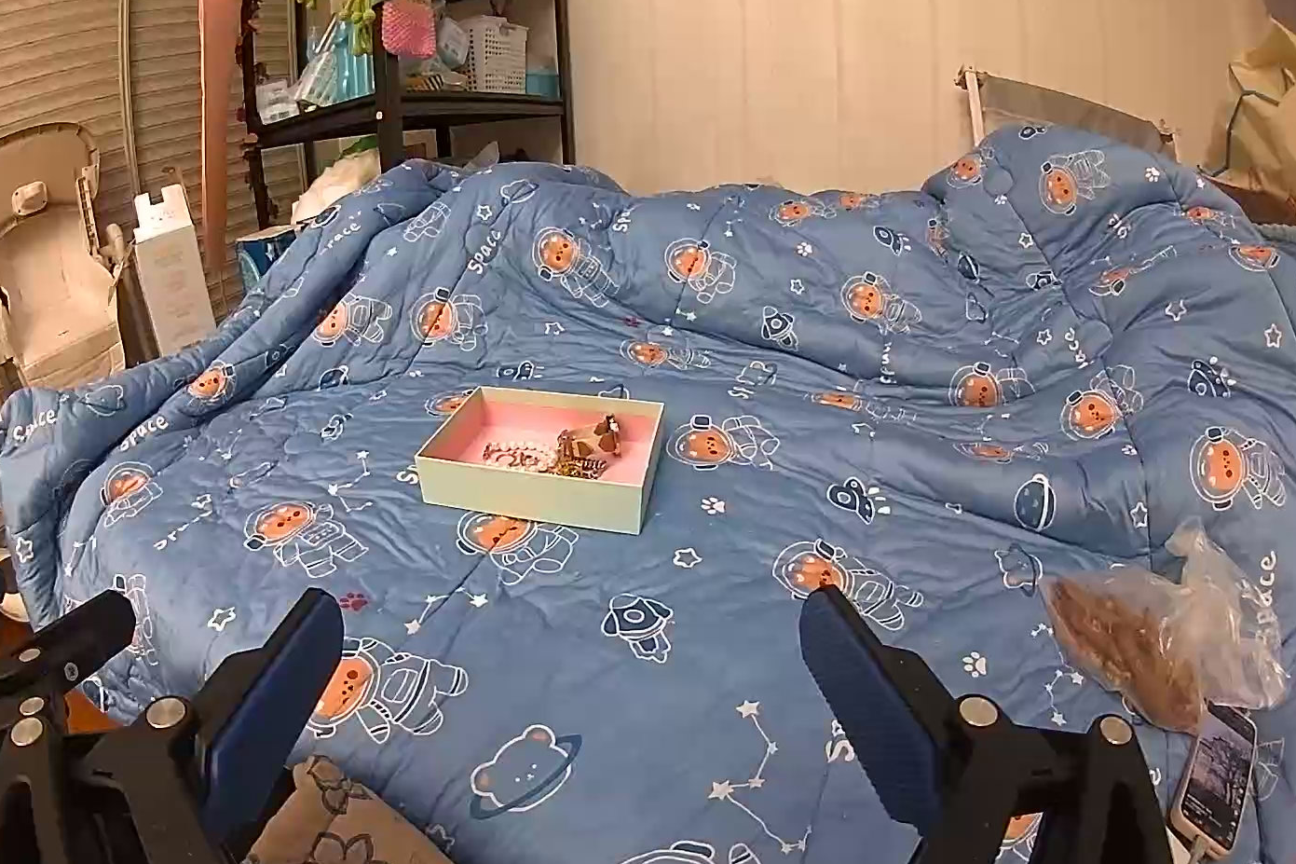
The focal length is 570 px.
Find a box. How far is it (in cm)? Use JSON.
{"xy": [454, 473], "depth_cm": 47.7}
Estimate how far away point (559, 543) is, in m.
0.447
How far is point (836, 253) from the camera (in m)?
0.720
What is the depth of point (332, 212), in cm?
82.6
